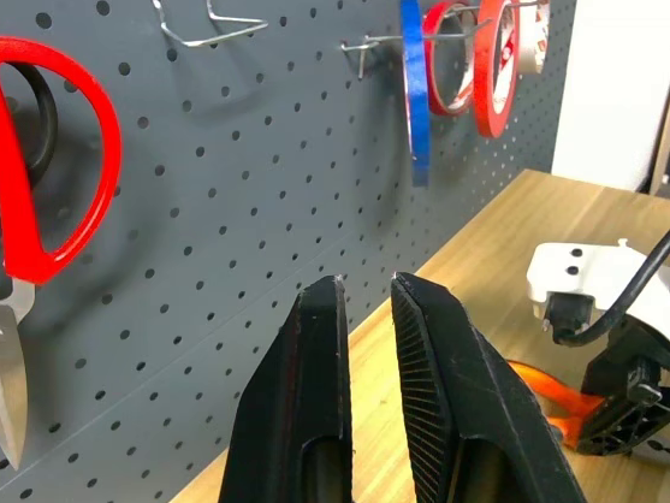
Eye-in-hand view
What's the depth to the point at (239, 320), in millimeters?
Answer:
About 306 millimeters
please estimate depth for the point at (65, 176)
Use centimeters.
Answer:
About 19.4 centimeters
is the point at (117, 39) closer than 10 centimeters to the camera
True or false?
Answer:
False
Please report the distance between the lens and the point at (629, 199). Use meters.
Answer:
About 0.548 meters
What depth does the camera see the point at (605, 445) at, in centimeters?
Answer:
About 29.8 centimeters
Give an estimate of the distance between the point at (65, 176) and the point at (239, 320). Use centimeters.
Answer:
About 14.5 centimeters
